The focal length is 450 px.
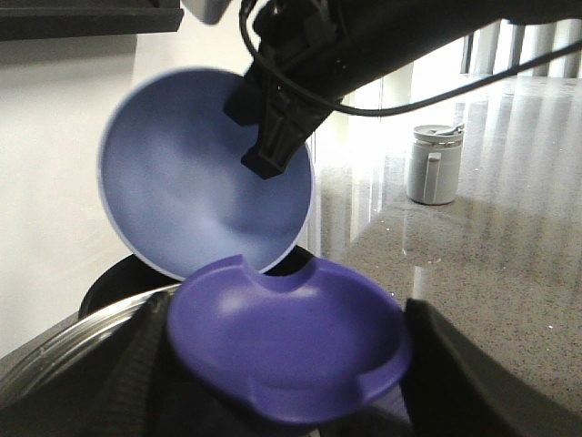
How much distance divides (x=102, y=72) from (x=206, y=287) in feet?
1.48

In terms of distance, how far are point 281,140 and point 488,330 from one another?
1.173ft

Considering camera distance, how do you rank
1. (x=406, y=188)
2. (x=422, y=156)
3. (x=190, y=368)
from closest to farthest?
(x=190, y=368), (x=422, y=156), (x=406, y=188)

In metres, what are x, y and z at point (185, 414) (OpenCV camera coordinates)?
(-0.025, 0.051, 0.107)

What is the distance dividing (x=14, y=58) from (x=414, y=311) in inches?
17.26

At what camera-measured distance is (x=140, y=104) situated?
0.29 meters

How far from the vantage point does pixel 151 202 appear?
31.7 centimetres

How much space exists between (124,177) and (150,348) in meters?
0.23

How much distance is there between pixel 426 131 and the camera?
0.77m

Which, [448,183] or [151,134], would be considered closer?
[151,134]

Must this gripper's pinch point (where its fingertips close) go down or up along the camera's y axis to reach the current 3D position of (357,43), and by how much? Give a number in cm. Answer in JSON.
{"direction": "up", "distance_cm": 11.7}

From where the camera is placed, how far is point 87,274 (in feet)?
1.72

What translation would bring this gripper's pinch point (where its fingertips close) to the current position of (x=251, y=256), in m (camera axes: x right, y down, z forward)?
(-0.028, 0.007, 0.203)

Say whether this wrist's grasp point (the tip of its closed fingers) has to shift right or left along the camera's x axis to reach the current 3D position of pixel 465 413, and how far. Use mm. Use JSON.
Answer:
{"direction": "right", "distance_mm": 30}

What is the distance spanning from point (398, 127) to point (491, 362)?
4.093 ft

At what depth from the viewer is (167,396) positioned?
10.3cm

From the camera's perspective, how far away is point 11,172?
0.42 m

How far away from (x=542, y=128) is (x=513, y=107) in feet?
0.91

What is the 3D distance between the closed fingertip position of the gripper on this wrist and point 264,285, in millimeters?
14

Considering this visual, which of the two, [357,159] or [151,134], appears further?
[357,159]

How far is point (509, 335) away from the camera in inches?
18.60

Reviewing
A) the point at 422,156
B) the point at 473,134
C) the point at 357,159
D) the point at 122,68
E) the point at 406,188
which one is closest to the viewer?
the point at 122,68

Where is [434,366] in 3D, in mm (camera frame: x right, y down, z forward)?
(28, 33, 90)

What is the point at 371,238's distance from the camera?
670 mm

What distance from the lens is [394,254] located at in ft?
2.06

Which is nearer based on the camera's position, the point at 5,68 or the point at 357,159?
the point at 5,68

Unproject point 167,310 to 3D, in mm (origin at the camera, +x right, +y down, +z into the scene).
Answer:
(-28, 25, 100)
